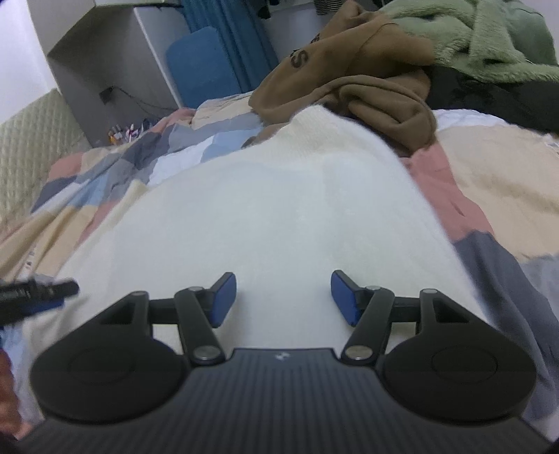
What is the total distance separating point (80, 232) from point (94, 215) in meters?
0.061

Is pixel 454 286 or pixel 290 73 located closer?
pixel 454 286

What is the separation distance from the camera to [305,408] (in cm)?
4.0

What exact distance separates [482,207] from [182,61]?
1659 millimetres

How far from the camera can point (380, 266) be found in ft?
0.463

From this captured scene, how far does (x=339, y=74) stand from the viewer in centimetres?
40.7

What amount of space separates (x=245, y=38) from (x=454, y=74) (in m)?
2.081

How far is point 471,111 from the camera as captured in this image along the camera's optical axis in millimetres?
342

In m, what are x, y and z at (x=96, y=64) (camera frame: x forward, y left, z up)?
(1.174, 1.277, 1.045)

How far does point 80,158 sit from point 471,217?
115.3 centimetres

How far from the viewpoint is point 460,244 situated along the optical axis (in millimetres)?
179

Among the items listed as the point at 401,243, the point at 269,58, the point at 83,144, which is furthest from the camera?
the point at 269,58

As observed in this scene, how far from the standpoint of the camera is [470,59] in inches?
13.09

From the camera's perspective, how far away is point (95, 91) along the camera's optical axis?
4.034 feet

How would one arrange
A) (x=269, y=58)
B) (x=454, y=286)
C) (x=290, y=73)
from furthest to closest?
1. (x=269, y=58)
2. (x=290, y=73)
3. (x=454, y=286)

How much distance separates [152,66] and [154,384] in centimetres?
178.9

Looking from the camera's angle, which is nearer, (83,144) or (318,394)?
(318,394)

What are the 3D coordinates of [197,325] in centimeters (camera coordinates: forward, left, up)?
(6.9, 2.6, -3.2)

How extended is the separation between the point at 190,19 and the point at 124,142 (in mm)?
1312

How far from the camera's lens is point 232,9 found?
5.397ft

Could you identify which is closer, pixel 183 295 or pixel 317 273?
pixel 183 295

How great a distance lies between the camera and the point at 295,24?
184.2 cm

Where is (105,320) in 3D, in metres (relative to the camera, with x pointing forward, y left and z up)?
(0.065, 0.059, -0.033)
